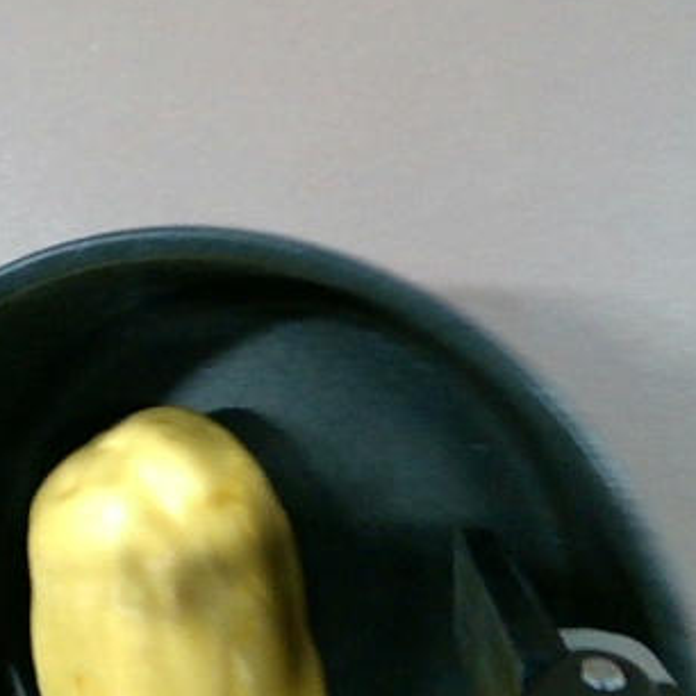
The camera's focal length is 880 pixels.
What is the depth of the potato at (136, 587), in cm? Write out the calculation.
True span ≈ 6.0 cm
Endpoints: (30, 587), (303, 587)
Span in the image = 303 - 30 = 273 px
Distance from the camera = focal length · true span / span in the image = 880 · 6.0 / 273 = 19.3 cm
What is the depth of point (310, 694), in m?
0.193
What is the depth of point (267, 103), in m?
0.244
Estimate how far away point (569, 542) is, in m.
0.202
